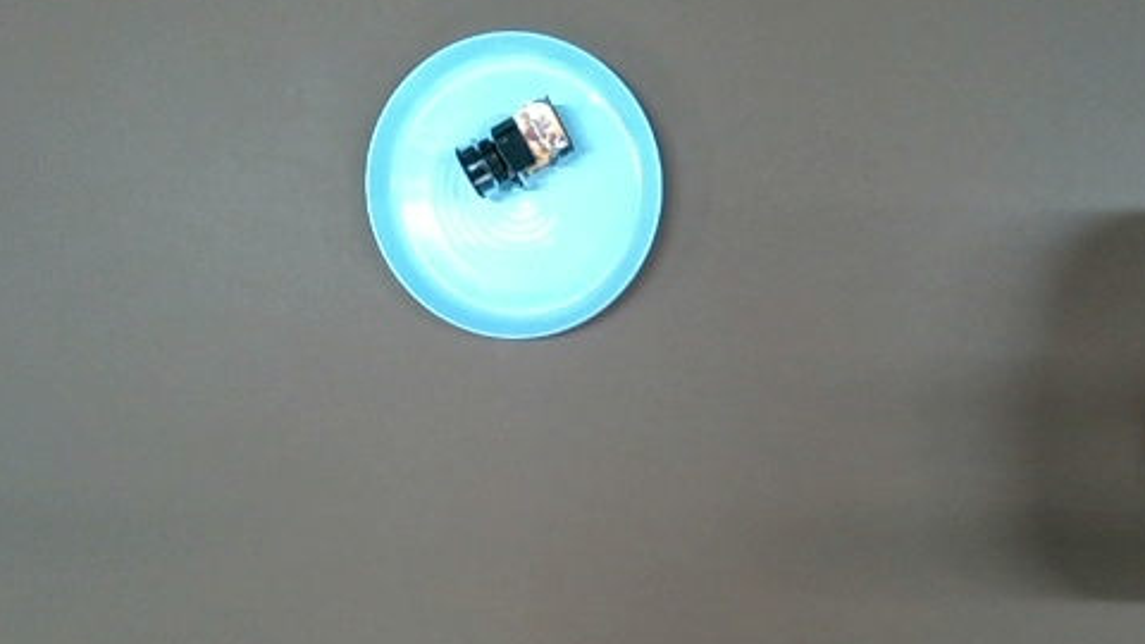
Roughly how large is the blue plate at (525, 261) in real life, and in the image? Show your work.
Actual span ≈ 18.4 cm
Edges: (406, 77), (620, 291)
Span in the image = sqrt((620 - 406)^2 + (291 - 77)^2) = 303 px
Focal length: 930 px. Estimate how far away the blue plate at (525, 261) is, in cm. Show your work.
Depth = focal length * actual span / span in the image = 930 * 18.4 / 303 = 56.5 cm
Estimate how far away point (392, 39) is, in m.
0.576
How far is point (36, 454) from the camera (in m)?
0.628
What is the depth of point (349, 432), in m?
0.620
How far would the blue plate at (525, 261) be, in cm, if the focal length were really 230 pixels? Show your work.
Depth = focal length * actual span / span in the image = 230 * 18.4 / 303 = 14.0 cm
